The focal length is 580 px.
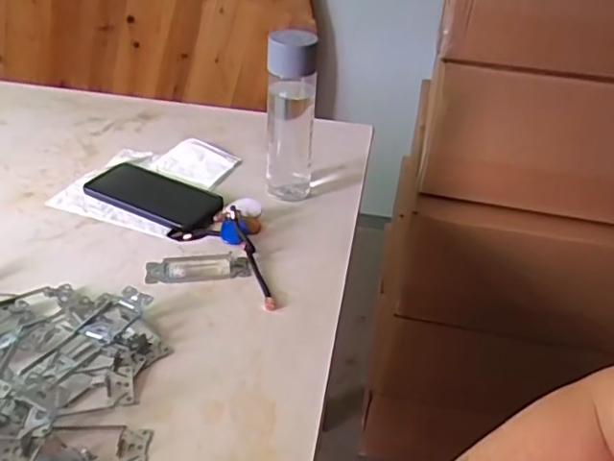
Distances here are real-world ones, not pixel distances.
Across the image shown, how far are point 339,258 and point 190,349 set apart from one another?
0.21 meters

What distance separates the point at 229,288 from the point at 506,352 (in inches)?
24.87

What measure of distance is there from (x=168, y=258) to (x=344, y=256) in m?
0.20

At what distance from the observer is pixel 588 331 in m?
0.97

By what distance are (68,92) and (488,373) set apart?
0.86 m

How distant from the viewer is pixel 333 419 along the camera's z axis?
134.6 cm

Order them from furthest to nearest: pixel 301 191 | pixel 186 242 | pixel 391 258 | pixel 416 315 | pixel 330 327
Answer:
1. pixel 391 258
2. pixel 416 315
3. pixel 301 191
4. pixel 186 242
5. pixel 330 327

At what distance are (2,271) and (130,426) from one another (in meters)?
0.24

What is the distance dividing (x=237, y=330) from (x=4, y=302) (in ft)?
0.71

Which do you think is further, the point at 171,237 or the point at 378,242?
the point at 378,242

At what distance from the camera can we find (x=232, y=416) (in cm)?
46.6

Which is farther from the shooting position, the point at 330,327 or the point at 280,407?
the point at 330,327

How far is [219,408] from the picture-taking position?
18.55 inches

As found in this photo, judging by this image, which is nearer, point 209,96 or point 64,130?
point 64,130

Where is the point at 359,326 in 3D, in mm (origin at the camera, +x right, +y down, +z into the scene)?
(143, 262, 1586)

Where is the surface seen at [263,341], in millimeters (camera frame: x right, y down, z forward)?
(-41, 104, 541)

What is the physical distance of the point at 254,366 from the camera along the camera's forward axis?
514mm

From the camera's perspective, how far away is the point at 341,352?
1497 mm

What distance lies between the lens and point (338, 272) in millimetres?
637

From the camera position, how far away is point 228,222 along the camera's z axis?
2.136 feet

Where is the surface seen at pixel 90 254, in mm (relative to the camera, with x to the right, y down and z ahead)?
(-227, 25, 607)

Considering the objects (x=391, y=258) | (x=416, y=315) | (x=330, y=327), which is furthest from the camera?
(x=391, y=258)

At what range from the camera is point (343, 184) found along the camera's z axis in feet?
2.57
